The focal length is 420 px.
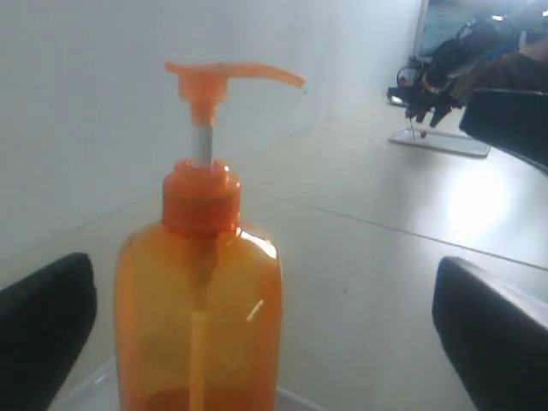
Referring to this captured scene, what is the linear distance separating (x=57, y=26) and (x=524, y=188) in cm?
85.4

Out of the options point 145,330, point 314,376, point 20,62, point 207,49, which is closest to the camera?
point 145,330

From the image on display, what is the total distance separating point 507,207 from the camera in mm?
757

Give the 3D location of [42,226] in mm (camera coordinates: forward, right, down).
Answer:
(569, -308, 54)

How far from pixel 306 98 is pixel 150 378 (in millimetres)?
1048

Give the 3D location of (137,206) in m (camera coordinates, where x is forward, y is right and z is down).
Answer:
(0.696, -0.222, 0.033)

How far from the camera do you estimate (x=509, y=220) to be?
70.8 centimetres

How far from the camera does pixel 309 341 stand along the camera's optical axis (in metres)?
0.43

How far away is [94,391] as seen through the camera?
357 millimetres

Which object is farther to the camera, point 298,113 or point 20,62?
point 298,113

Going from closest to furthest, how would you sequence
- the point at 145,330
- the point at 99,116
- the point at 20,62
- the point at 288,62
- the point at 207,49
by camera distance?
1. the point at 145,330
2. the point at 20,62
3. the point at 99,116
4. the point at 207,49
5. the point at 288,62

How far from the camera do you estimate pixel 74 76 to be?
1.822 feet

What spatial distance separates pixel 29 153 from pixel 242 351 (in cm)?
46.0

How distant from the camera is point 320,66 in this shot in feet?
3.90

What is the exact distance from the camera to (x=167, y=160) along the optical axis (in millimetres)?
749

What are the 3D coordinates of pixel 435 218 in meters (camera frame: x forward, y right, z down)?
(0.703, 0.270, 0.054)

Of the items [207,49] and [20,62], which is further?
[207,49]

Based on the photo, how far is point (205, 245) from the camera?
185 millimetres

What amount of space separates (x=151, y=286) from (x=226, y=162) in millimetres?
729

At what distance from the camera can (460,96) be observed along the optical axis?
33.61 inches

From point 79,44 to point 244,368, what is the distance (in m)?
0.51

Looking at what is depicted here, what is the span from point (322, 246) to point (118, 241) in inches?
11.30
